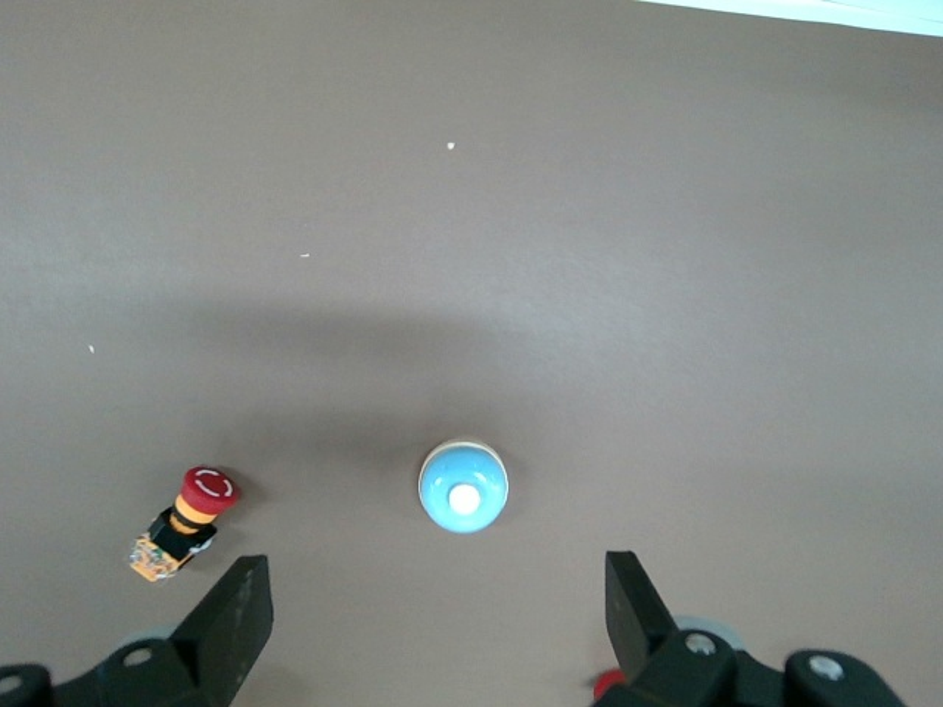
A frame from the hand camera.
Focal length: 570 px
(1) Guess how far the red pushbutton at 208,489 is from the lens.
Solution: 15.1 in
